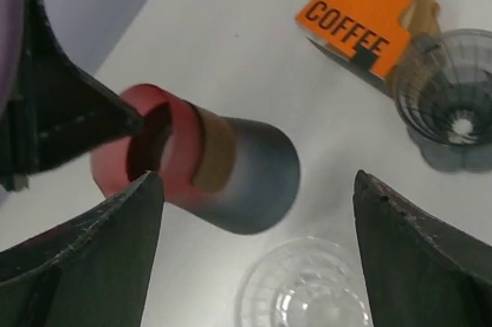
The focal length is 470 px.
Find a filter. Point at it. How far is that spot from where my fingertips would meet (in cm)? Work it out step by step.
Where the fingertips would meet: at (257, 183), depth ≈ 14.9 cm
Filter: at (465, 84), depth ≈ 40.7 cm
Forward = object depth - fingertip depth = 40.7 - 14.9 = 25.8 cm
Right of the fingertips ≈ 17.7 cm
Down from the fingertips ≈ -5.2 cm
Straight-line distance = √(forward² + right² + down²) = √(25.8² + 17.7² + (-5.2)²) = 31.7 cm
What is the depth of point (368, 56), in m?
0.430
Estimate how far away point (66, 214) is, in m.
0.554
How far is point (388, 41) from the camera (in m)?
0.426
